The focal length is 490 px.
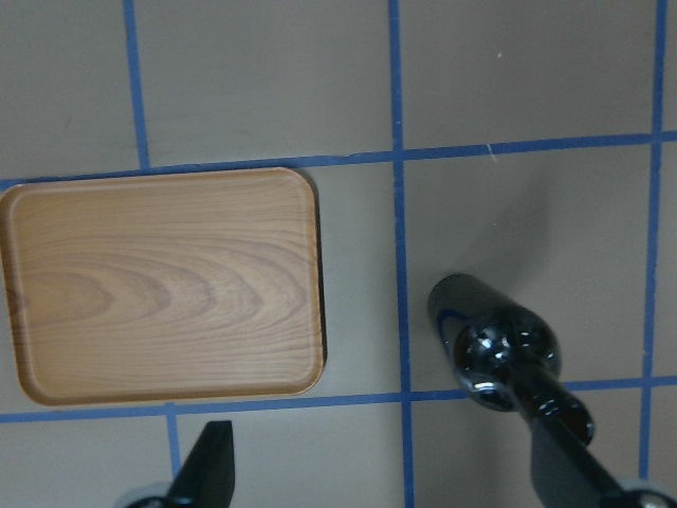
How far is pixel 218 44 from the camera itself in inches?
17.63

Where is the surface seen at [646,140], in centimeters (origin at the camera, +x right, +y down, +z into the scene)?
(28.5, -10.6, 45.8)

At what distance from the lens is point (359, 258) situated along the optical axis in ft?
1.548

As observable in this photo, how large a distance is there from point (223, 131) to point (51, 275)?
0.219m

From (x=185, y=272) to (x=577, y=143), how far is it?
1.282ft

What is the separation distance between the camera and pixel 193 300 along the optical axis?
1.558 ft

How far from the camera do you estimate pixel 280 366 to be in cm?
48.3

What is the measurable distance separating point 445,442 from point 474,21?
1.334ft

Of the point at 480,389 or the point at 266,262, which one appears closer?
the point at 480,389

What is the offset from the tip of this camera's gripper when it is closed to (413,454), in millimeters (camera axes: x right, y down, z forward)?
(59, 147, 337)

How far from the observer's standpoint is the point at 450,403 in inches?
19.32

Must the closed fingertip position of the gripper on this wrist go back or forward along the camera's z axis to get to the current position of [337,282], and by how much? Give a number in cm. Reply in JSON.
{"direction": "forward", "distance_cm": 31.4}

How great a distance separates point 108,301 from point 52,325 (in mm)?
62

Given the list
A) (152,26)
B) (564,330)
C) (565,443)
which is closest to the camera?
(565,443)

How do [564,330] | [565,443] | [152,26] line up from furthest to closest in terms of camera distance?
[564,330] > [152,26] > [565,443]

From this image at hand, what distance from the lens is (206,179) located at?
461 millimetres

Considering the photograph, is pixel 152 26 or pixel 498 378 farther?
pixel 152 26

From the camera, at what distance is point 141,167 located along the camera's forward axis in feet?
1.514

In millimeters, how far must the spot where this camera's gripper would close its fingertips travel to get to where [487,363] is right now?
176

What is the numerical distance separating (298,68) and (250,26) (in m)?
0.057

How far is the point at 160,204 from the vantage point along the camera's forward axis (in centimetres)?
46.4

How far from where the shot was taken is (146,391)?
19.16 inches

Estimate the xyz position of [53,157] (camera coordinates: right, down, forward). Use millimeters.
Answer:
(-273, -90, 460)

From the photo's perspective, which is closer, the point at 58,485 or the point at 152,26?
the point at 152,26

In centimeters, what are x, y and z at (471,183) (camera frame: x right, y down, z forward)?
(12.1, -6.6, 46.3)

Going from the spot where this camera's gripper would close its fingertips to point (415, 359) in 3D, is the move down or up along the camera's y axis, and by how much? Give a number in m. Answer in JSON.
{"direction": "down", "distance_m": 0.047}

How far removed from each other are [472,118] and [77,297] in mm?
415
